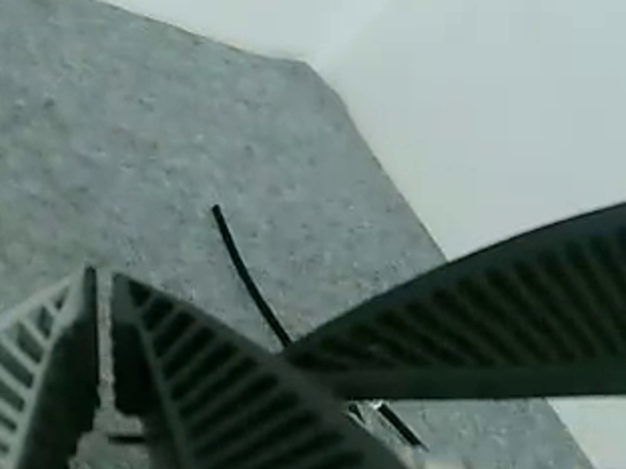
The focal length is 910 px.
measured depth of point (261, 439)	0.092 meters
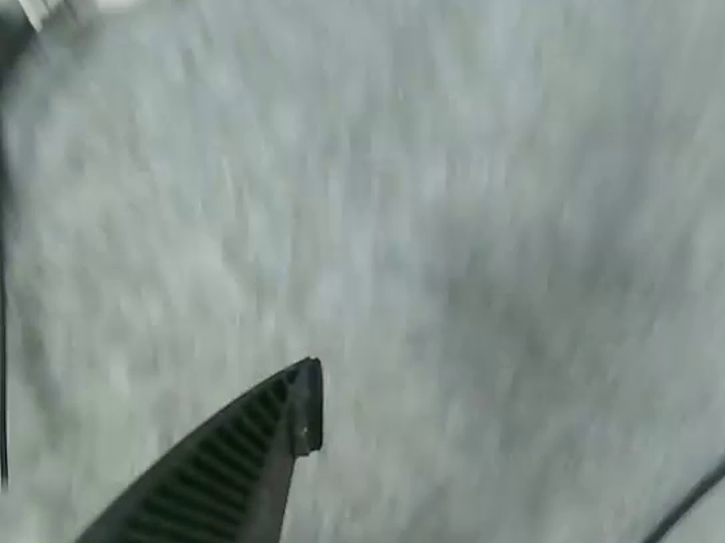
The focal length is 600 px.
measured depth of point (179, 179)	0.203 meters
